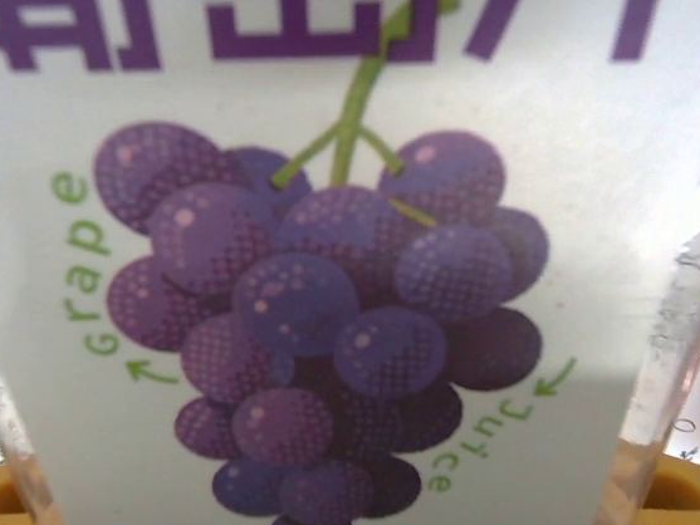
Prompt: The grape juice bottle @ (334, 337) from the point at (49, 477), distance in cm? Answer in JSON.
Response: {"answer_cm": 3.4}

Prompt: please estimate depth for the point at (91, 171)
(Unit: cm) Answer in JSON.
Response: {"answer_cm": 4.1}

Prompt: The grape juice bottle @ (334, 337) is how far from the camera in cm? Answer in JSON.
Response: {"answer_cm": 4.7}

